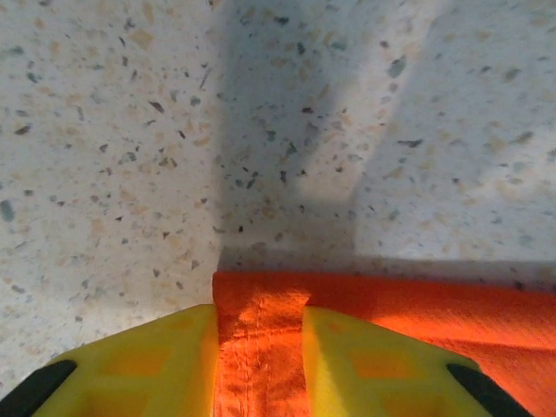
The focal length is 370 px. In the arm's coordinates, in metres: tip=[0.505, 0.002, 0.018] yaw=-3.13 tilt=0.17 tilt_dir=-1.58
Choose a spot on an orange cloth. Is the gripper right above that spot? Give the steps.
Orange cloth: pixel (502, 328)
Spot straight below the gripper: (259, 324)
Offset right in the image ≈ 0.060 m
Offset up in the image ≈ 0.001 m
Image right, in the arm's axes = (cos(yaw), sin(yaw)) = (cos(-3.13), sin(-3.13)) = (-1.000, -0.012)
Image up, in the arm's axes = (-sin(yaw), cos(yaw)) = (0.012, -1.000)
Move = offset right × image right + offset up × image up = 0.060 × (-1.000, -0.012) + 0.001 × (0.012, -1.000) = (-0.060, -0.002) m
New position = tip + move = (0.505, 0.002) + (-0.060, -0.002) = (0.445, 0.000) m
Distance to move = √((-0.060)² + (-0.002)²) = 0.060 m
Lined up (within 0.02 m)? 0.060 ≥ 0.02, so no
